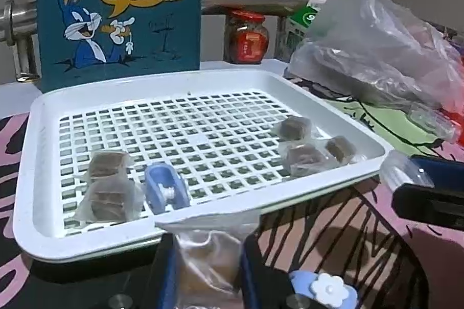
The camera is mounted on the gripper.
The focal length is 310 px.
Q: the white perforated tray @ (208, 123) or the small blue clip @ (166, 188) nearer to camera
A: the small blue clip
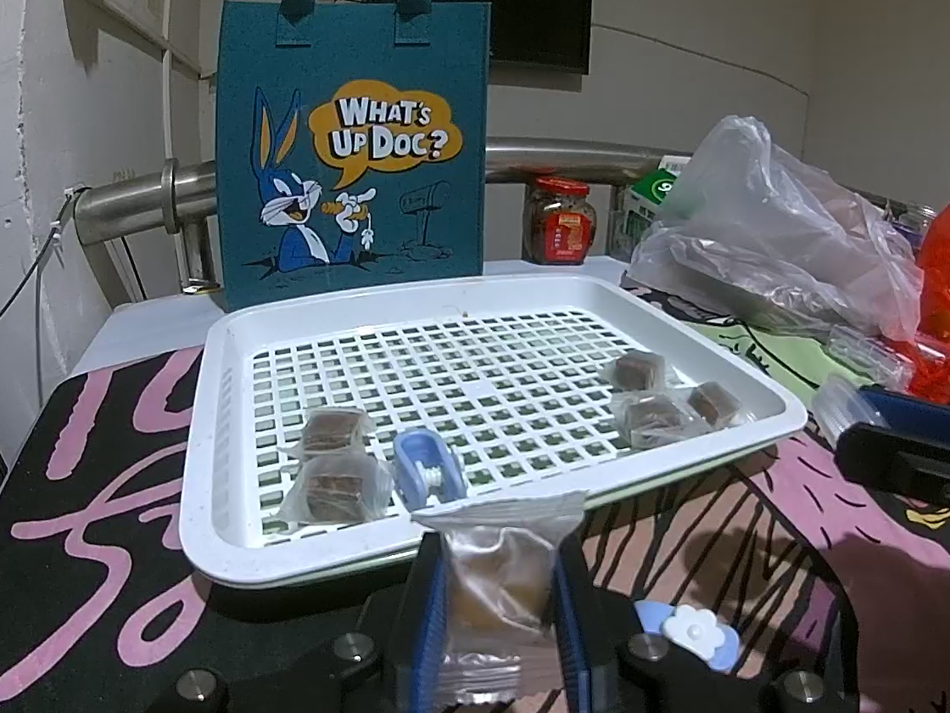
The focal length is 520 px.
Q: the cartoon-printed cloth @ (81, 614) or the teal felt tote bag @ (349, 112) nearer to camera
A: the cartoon-printed cloth
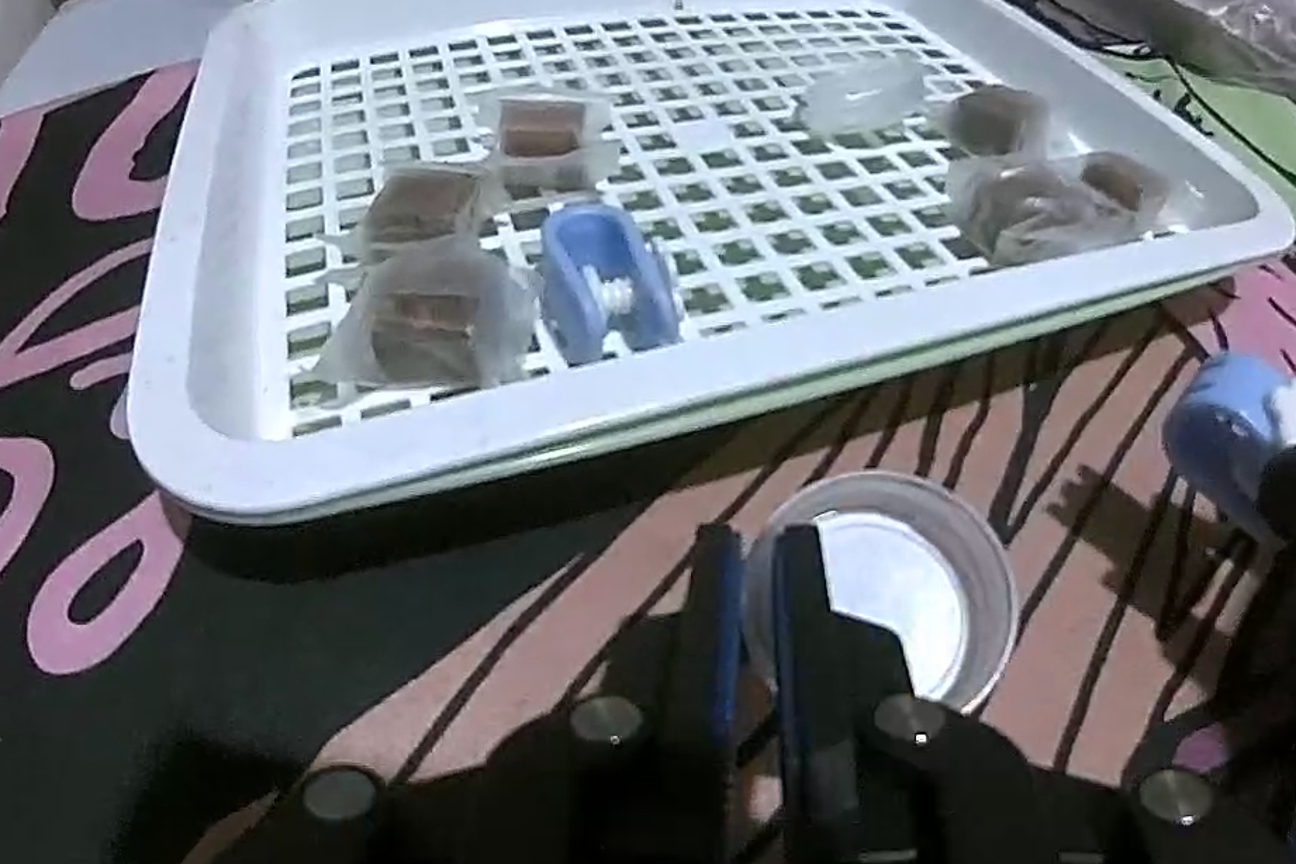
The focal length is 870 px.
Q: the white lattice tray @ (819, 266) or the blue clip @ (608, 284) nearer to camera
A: the blue clip
